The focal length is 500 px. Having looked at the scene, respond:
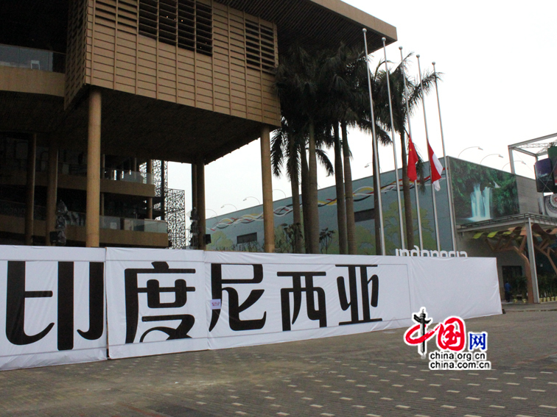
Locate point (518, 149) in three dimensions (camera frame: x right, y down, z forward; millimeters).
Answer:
(23305, -5728, 48664)

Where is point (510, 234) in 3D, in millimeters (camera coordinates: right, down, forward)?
(15161, 1688, 32764)

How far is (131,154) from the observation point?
89.4ft

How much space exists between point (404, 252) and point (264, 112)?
9.17 metres

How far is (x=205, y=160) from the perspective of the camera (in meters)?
29.2

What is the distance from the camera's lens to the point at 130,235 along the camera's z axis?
26.7 m

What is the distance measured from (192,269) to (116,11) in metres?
12.1

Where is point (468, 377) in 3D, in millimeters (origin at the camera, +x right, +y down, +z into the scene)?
(2931, 2619, 7735)

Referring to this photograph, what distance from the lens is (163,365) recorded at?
10313 mm

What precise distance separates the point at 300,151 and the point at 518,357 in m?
18.6

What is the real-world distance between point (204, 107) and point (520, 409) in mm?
17781

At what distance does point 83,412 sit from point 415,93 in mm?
26245

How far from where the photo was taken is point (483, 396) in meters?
6.31

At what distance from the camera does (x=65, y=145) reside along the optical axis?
25.2m

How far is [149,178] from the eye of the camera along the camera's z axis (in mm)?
33318

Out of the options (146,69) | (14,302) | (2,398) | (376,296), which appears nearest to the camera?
(2,398)

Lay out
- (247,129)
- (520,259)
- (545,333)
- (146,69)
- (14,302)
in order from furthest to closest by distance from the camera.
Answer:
(520,259) > (247,129) > (146,69) > (545,333) > (14,302)

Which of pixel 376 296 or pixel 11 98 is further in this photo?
pixel 11 98

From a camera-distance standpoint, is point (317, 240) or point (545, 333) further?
point (317, 240)

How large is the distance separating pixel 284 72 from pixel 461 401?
64.2 ft

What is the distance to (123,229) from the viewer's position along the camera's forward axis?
26585mm

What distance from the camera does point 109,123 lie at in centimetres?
2265

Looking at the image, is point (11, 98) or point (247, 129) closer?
point (11, 98)
